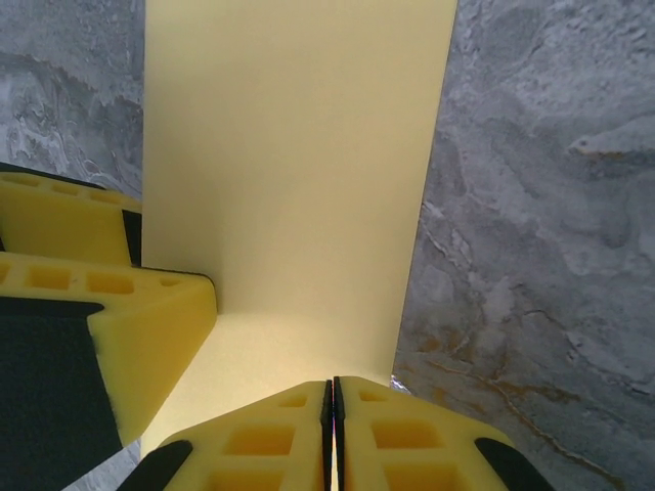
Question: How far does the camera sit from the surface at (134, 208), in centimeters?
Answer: 14.3 cm.

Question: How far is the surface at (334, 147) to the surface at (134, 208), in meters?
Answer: 0.084 m.

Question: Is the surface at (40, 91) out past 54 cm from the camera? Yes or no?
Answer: No.

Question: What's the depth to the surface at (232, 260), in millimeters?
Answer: 118 mm.

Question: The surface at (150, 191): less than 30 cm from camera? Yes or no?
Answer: Yes.

